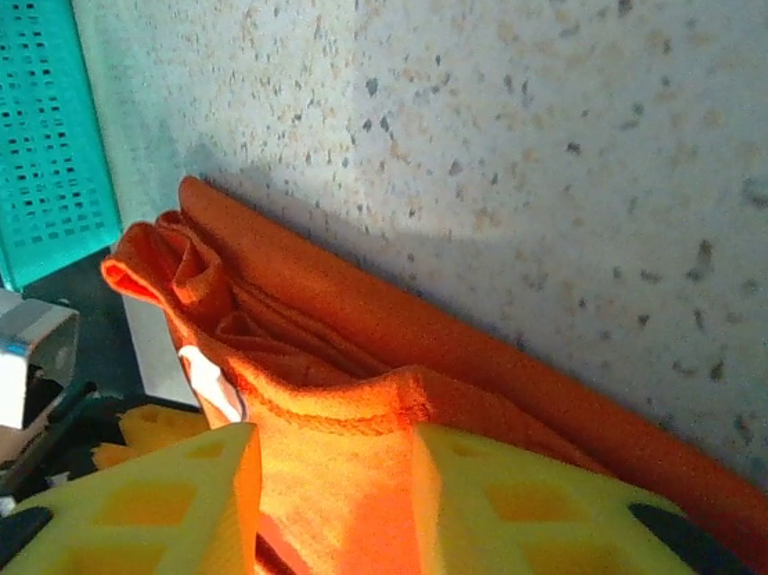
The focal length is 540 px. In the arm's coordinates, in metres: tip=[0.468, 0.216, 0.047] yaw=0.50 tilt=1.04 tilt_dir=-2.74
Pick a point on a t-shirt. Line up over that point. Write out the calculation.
T-shirt: pixel (338, 326)
Where the gripper would land: (396, 423)
Offset right in the picture ~ -0.037 m
Offset up in the picture ~ -0.001 m
Picture right, in the arm's axes = (cos(yaw), sin(yaw)) = (cos(0.50), sin(0.50)) = (0.878, 0.479)
Picture up, in the arm's axes = (-sin(yaw), cos(yaw)) = (-0.479, 0.878)
Move = offset right * picture right + offset up * picture up = -0.037 * (0.878, 0.479) + (-0.001) * (-0.479, 0.878) = (-0.032, -0.019) m
Target = tip + move = (0.468, 0.216) + (-0.032, -0.019) = (0.436, 0.197) m
Distance to move = sqrt((-0.032)**2 + (-0.019)**2) = 0.037 m
Lined up already (within 0.02 m)? 0.037 >= 0.02, so no
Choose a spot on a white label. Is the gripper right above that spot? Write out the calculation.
White label: pixel (208, 382)
Where the gripper would land: (396, 423)
Offset right in the picture ~ -0.063 m
Offset up in the picture ~ -0.024 m (as if seen from straight overhead; perspective puts the point's pixel above the landing spot)
Picture right, in the arm's axes = (cos(yaw), sin(yaw)) = (cos(0.50), sin(0.50)) = (0.878, 0.479)
Picture up, in the arm's axes = (-sin(yaw), cos(yaw)) = (-0.479, 0.878)
Move = offset right * picture right + offset up * picture up = -0.063 * (0.878, 0.479) + (-0.024) * (-0.479, 0.878) = (-0.044, -0.051) m
Target = tip + move = (0.468, 0.216) + (-0.044, -0.051) = (0.424, 0.165) m
Distance to move = sqrt((-0.044)**2 + (-0.051)**2) = 0.067 m
Lined up (within 0.02 m)? 0.067 >= 0.02, so no
